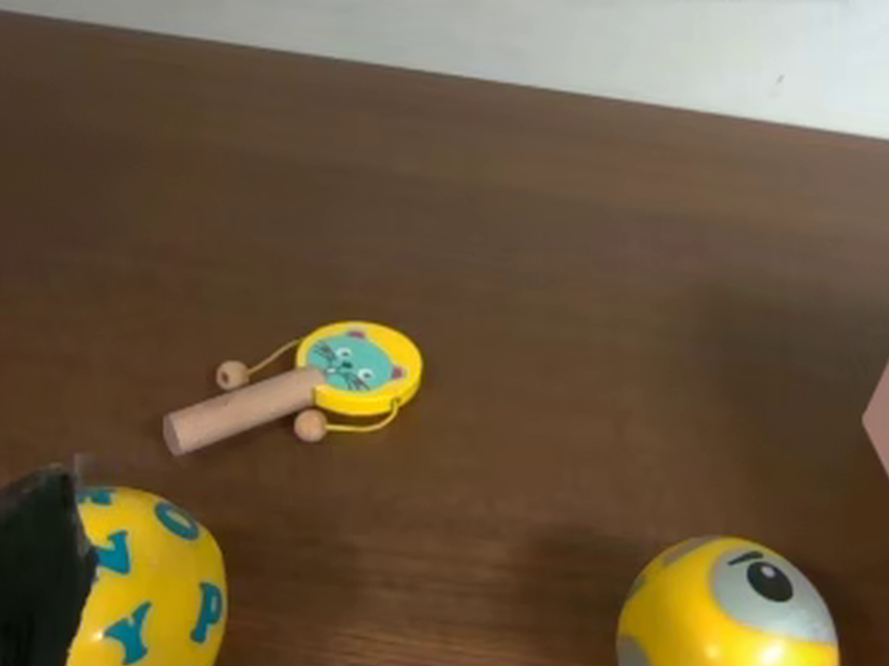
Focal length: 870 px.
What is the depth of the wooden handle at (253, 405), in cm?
30.4
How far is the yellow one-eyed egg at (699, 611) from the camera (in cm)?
22.4
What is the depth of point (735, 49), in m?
0.600
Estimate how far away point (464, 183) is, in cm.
49.8
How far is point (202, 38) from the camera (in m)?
0.629
